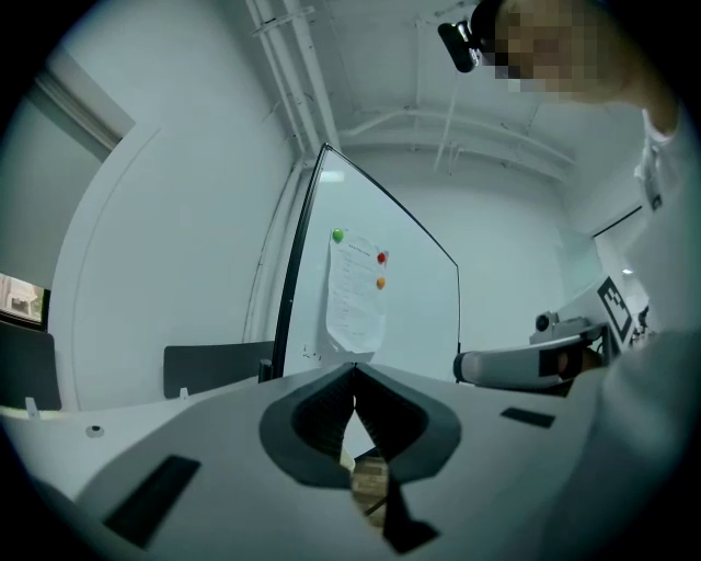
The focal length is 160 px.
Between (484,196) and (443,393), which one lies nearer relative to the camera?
(443,393)

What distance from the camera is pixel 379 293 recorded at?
1.535 ft

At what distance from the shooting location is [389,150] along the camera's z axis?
184.9cm

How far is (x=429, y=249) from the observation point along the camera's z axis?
777mm

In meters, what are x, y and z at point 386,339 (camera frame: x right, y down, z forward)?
(0.103, 0.172, 0.468)

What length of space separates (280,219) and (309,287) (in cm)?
116.6

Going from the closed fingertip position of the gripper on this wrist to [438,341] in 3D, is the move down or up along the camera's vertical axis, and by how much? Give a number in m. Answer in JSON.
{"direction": "down", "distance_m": 0.250}

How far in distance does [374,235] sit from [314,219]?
0.199 m

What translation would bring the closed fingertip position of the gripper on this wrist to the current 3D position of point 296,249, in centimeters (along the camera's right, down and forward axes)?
(-11.8, -11.7, 20.8)

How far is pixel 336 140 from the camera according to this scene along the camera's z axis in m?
1.274

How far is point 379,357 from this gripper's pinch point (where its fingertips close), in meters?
0.377

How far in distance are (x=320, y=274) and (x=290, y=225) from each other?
1310 millimetres

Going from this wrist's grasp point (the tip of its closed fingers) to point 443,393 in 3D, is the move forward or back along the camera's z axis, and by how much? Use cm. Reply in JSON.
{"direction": "back", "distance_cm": 4.6}

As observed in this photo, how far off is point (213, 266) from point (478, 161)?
9.816 ft

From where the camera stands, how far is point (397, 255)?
55.3 cm

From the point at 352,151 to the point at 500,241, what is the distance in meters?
2.125

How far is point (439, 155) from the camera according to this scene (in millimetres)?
1339

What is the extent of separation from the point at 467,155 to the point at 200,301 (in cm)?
312.1

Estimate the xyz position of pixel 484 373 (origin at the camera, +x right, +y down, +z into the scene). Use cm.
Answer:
(9.6, 6.7, 9.1)

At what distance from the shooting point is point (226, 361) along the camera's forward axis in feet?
2.285

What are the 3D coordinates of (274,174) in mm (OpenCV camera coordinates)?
(-646, -895, 1178)

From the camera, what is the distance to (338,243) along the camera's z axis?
0.390m

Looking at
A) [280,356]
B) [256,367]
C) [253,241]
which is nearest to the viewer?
[280,356]

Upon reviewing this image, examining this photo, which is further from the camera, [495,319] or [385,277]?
[495,319]

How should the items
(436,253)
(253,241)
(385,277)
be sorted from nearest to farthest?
(385,277), (436,253), (253,241)

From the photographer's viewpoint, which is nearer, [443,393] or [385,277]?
[443,393]

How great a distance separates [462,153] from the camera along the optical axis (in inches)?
65.13
